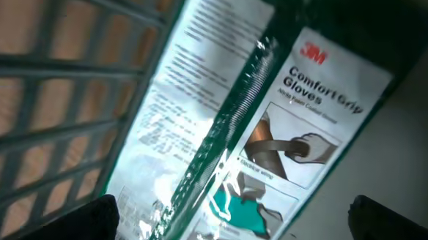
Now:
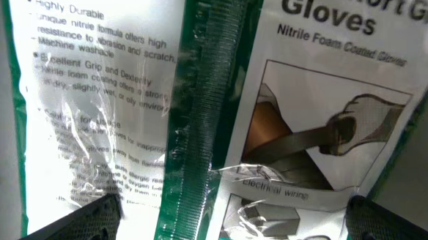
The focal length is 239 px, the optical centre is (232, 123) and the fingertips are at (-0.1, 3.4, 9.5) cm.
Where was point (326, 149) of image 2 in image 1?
[287, 153]
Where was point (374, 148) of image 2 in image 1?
[318, 167]
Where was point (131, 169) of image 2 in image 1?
[184, 136]
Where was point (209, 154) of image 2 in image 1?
[229, 139]
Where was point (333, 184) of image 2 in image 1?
[289, 177]
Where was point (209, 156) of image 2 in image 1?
[228, 140]
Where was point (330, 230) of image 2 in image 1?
[282, 207]
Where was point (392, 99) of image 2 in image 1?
[330, 140]
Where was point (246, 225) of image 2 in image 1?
[235, 185]
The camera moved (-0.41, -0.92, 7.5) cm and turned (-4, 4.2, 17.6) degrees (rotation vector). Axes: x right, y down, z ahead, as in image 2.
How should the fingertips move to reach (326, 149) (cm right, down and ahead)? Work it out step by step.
In image 1: (287, 153)
Lens distortion: small
With the camera's turn undone = (287, 153) rotated by (4, -4.2, -17.6) degrees = (273, 121)
Disparity in x = 273 - 326 = -53 px
Pixels from centre = 273 - 232 = 41 px
Depth = (focal length * move right - pixels from centre * move ahead) / disparity = (239 * (-0.41) - 41 * 7.5) / (-53) = (-97.99 - 307.5) / (-53) = -405.49 / (-53) = 7.7 cm
Right of the camera = (x - centre x) * depth / focal length = (326 - 232) * 7.7 / 239 = 3.0 cm
Down from the camera = (y - centre y) * depth / focal length = (149 - 123) * 7.7 / 239 = 0.8 cm
Offset = (right, down, depth) - fingertips = (3.0, 0.8, 7.7) - (-0.1, 3.4, 9.5) = (3.1, -2.6, -1.8) cm
If I closed now, would that point be between the fingertips? no
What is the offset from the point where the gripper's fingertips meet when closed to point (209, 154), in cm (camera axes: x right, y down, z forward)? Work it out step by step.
In image 1: (229, 139)
Lens distortion: small
With the camera's turn undone = (229, 139) rotated by (4, -4.2, -17.6) degrees = (214, 125)
Disparity in y = 125 - 154 = -29 px
Pixels from centre = 125 - 123 = 2 px
Depth = (focal length * move down - pixels from centre * move ahead) / disparity = (239 * (-0.92) - 2 * 7.5) / (-29) = (-219.88 - 15) / (-29) = -234.88 / (-29) = 8.1 cm
Right of the camera = (x - centre x) * depth / focal length = (209 - 232) * 8.1 / 239 = -0.8 cm
Down from the camera = (y - centre y) * depth / focal length = (154 - 123) * 8.1 / 239 = 1.1 cm
Offset = (right, down, depth) - fingertips = (-0.8, 1.1, 8.1) - (-0.1, 3.4, 9.5) = (-0.7, -2.3, -1.4) cm
If I closed now, would that point be between the fingertips? no
